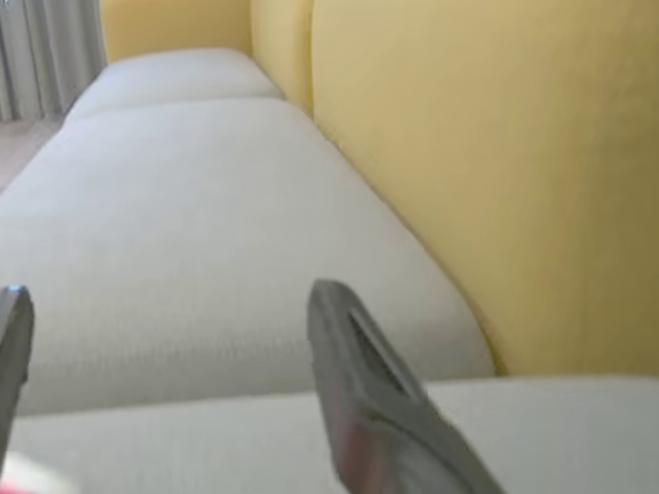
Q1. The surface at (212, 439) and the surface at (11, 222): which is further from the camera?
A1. The surface at (11, 222), it's more distant.

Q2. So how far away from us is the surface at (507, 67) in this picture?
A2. 597 millimeters, roughly.

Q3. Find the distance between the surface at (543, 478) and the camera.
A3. 378 millimeters from the camera.

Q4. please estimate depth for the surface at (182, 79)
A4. 1854 millimeters, roughly.

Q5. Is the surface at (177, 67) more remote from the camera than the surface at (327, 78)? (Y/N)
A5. Y

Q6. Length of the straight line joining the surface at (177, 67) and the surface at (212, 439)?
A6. Just about 1848 millimeters.

